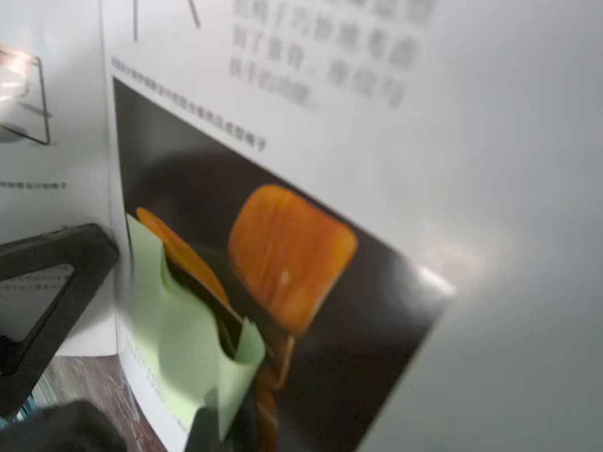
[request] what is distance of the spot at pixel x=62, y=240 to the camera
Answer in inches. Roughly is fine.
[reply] 4 inches, roughly.
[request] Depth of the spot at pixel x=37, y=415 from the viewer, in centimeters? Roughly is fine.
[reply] It's roughly 5 centimeters from the lens.
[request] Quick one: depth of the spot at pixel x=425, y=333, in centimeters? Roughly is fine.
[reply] The camera is 5 centimeters from the spot at pixel x=425, y=333.
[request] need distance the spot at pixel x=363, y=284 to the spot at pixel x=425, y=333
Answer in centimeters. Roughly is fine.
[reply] Close to 1 centimeter.
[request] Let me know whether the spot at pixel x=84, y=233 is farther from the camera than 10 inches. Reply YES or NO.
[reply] NO
